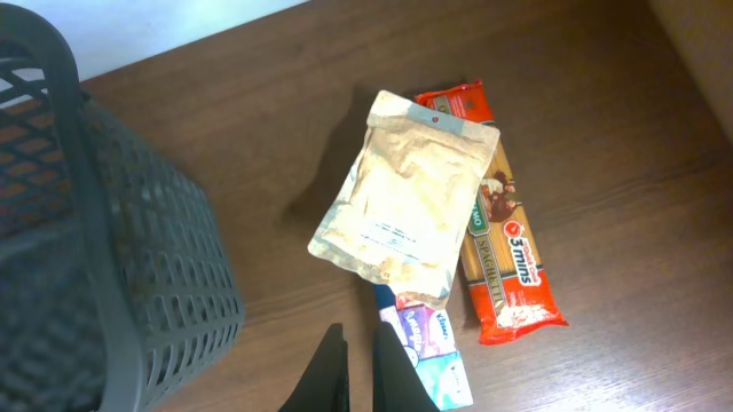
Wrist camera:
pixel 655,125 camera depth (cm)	47.0
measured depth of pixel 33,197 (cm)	46.4
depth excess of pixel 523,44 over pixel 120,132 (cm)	21.5
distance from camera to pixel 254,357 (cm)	44.7
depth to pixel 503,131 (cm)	48.3
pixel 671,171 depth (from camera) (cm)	45.7
